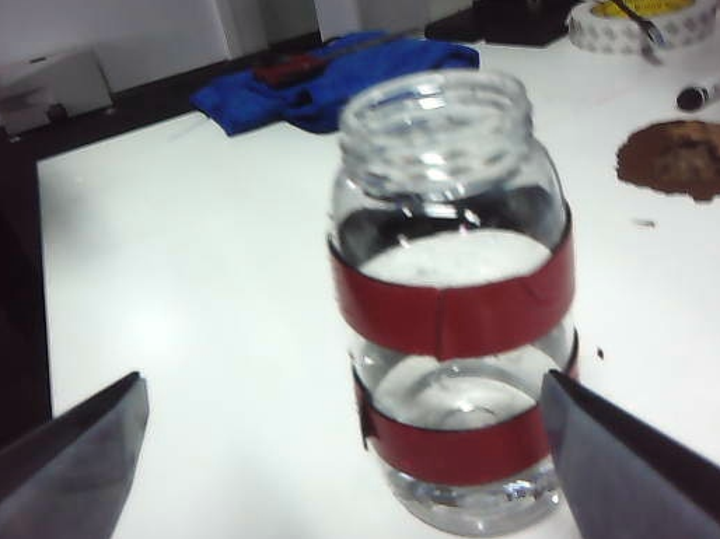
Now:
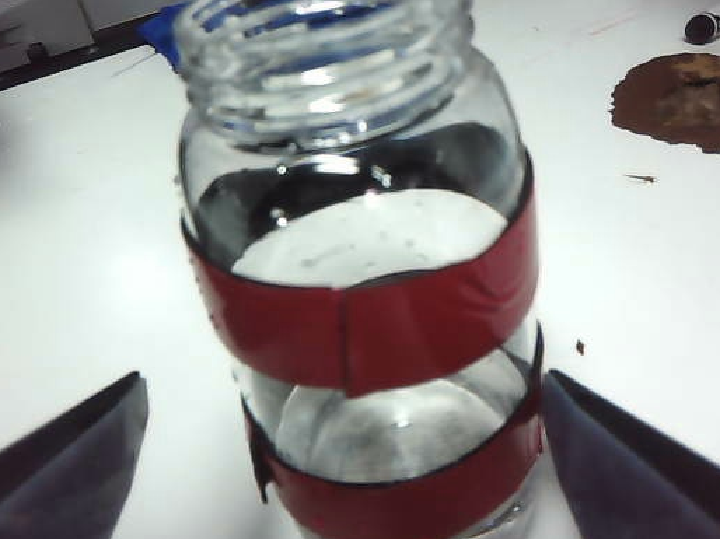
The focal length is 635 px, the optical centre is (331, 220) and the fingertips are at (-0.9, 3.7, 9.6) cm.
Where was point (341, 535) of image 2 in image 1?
[423, 470]
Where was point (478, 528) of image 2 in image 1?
[521, 476]
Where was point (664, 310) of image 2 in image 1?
[666, 323]
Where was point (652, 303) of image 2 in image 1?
[656, 318]
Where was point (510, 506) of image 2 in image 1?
[543, 464]
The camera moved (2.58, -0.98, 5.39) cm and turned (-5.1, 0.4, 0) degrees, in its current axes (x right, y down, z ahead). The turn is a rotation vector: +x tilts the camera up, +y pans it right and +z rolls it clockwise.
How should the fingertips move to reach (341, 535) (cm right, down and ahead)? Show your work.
In image 1: (423, 470)
Lens distortion: small
Without the rotation = (423, 470) rotated by (5.1, -0.4, 0) degrees = (416, 407)
Shift in y = 407 - 535 = -128 px
Pixels from centre = 407 - 220 = 187 px
Depth = (focal length * move down - pixels from centre * move ahead) / shift = (635 * (-0.98) - 187 * 5.39) / (-128) = (-622.3 - 1007.93) / (-128) = -1630.23 / (-128) = 12.7 cm
Right of the camera = (x - centre x) * depth / focal length = (341 - 331) * 12.7 / 635 = 0.2 cm
Down from the camera = (y - centre y) * depth / focal length = (535 - 220) * 12.7 / 635 = 6.3 cm
From the fingertips = (right, down, depth) - fingertips = (0.2, 6.3, 12.7) - (-0.9, 3.7, 9.6) = (1.1, 2.6, 3.1) cm
Between the fingers? no
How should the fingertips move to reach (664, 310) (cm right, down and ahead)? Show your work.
In image 1: (666, 323)
Lens distortion: small
Without the rotation = (666, 323) rotated by (5.1, -0.4, 0) degrees = (657, 265)
Shift in y = 265 - 310 = -45 px
Pixels from centre = 265 - 220 = 45 px
Depth = (focal length * move down - pixels from centre * move ahead) / shift = (635 * (-0.98) - 45 * 5.39) / (-45) = (-622.3 - 242.55) / (-45) = -864.85 / (-45) = 19.2 cm
Right of the camera = (x - centre x) * depth / focal length = (664 - 331) * 19.2 / 635 = 10.1 cm
Down from the camera = (y - centre y) * depth / focal length = (310 - 220) * 19.2 / 635 = 2.7 cm
From the fingertips = (right, down, depth) - fingertips = (10.1, 2.7, 19.2) - (-0.9, 3.7, 9.6) = (11.0, -1.0, 9.6) cm
Between the fingers? no
